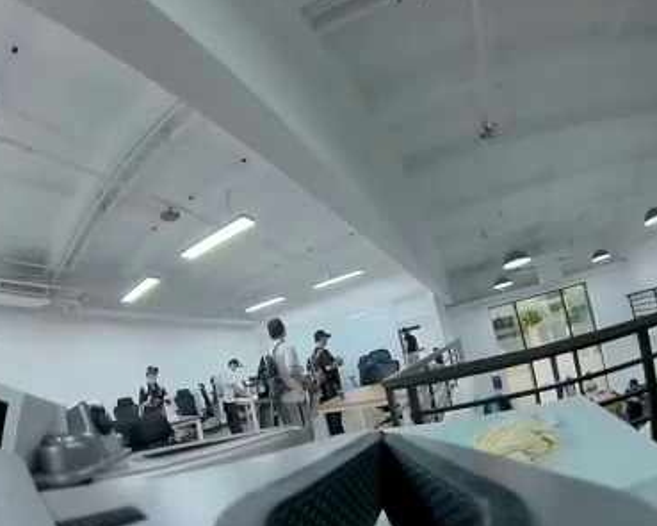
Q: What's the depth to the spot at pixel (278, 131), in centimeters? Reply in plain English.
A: The camera sees the spot at pixel (278, 131) at a depth of 117.0 cm.
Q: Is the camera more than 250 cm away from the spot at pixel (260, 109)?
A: no
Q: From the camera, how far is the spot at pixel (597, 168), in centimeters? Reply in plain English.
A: From the lens, the spot at pixel (597, 168) is about 353.7 cm away.
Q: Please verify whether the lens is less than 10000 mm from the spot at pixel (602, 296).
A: yes
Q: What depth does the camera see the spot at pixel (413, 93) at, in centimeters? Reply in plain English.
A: Seen from the camera, the spot at pixel (413, 93) lies at a depth of 257.6 cm.
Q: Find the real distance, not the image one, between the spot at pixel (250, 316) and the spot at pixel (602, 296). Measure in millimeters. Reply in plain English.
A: The Euclidean distance from the spot at pixel (250, 316) to the spot at pixel (602, 296) measures 9522 mm.
